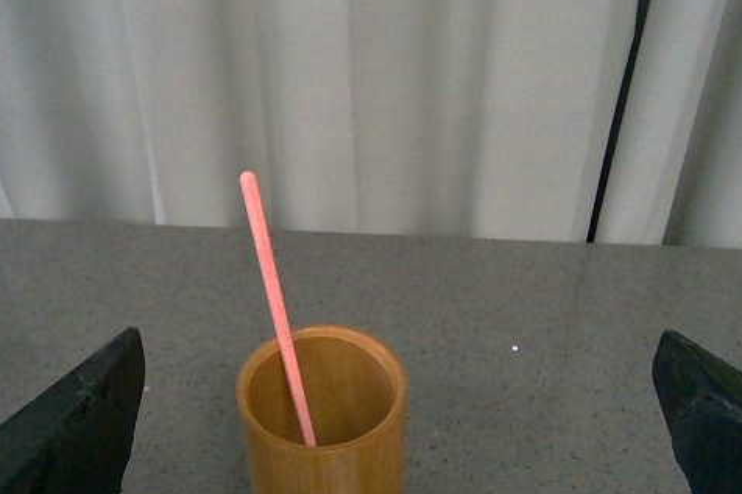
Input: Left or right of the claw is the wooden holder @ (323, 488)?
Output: left
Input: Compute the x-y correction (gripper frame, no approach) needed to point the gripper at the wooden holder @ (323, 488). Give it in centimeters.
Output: left: 1.4 centimeters, down: 16.9 centimeters
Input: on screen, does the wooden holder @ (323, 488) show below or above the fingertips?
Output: below
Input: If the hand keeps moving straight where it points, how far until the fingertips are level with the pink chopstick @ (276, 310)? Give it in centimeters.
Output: approx. 16.4 centimeters
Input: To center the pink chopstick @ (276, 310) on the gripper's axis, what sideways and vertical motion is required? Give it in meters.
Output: left: 0.038 meters, down: 0.128 meters
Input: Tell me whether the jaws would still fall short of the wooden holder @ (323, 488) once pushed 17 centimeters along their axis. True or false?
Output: false
